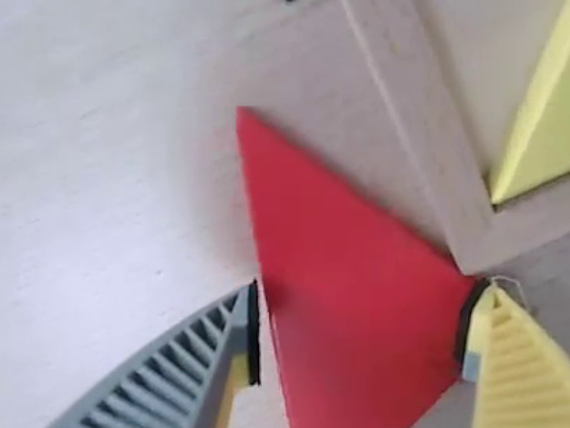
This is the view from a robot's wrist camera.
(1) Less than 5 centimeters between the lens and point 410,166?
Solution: no
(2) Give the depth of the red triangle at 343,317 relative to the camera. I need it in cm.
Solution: ~12.6 centimeters
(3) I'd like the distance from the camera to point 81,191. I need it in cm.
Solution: ~12.3 centimeters
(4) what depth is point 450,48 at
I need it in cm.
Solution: ~11.0 centimeters
